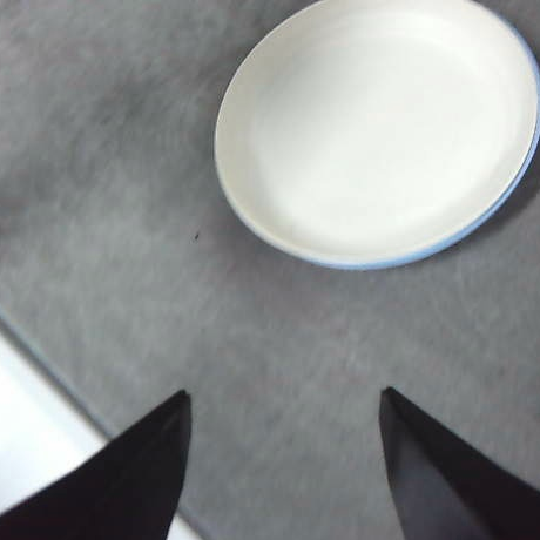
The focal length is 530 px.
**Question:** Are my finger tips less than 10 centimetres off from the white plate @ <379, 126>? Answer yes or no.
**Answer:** No

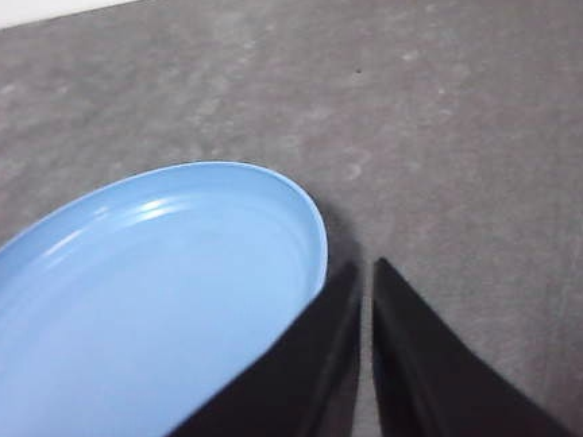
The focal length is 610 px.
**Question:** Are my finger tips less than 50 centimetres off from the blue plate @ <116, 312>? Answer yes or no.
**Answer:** Yes

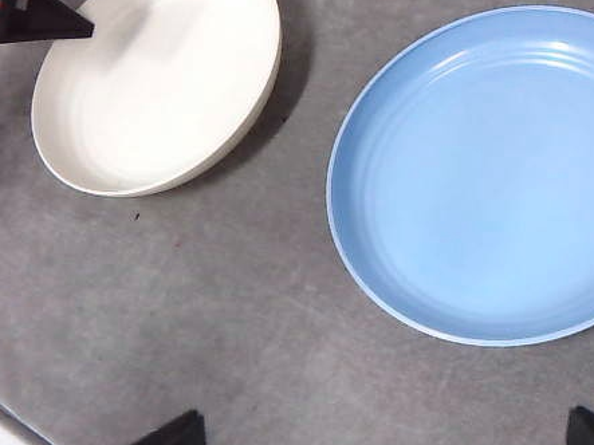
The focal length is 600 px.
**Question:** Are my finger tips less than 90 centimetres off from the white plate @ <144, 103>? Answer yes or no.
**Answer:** Yes

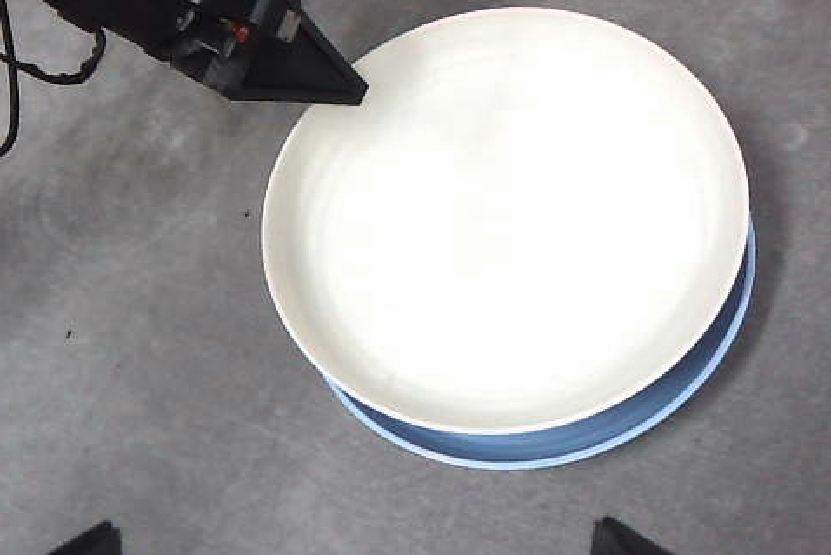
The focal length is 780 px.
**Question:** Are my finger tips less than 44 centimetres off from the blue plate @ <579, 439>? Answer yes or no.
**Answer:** Yes

